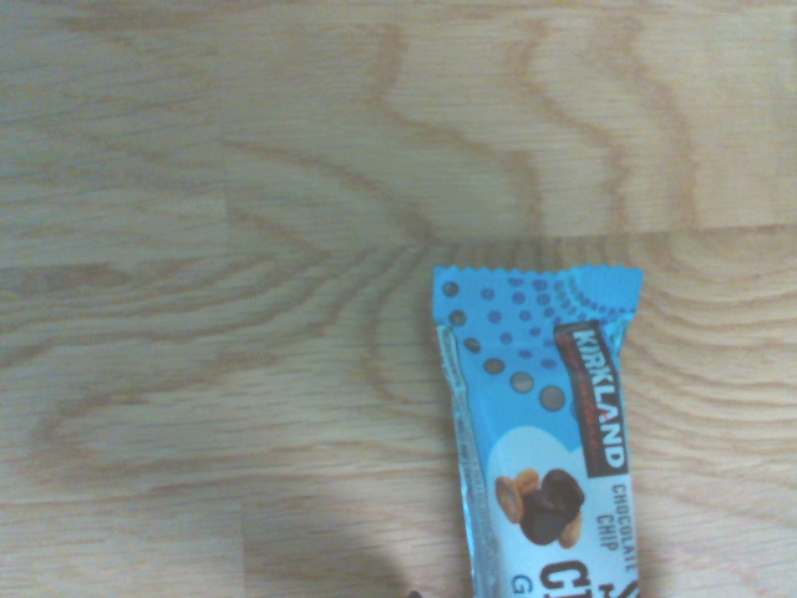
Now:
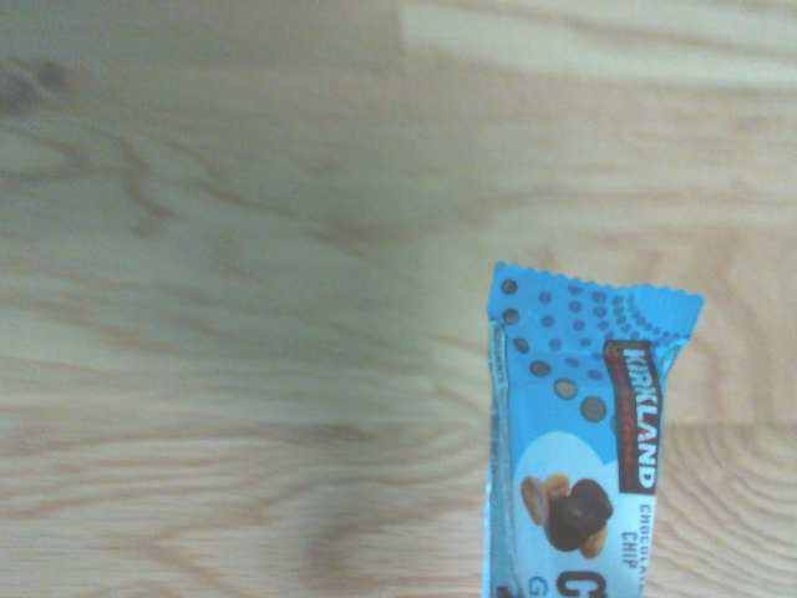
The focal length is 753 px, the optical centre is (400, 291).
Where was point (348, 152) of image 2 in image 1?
out of view
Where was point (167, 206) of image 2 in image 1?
out of view
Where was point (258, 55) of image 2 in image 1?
out of view
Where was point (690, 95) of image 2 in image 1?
out of view
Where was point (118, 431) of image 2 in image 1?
out of view
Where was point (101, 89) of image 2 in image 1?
out of view
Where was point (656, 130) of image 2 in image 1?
out of view
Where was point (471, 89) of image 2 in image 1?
out of view
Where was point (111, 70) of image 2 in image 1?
out of view
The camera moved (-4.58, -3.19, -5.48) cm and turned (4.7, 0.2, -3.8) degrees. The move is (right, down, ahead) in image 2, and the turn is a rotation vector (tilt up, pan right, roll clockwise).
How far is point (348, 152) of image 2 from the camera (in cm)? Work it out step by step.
Same point in image 1: out of view, so can't triangulate
Estimated depth ≈ 22.7 cm
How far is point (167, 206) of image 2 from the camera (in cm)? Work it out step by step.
Same point in image 1: out of view, so can't triangulate
Estimated depth ≈ 21.8 cm
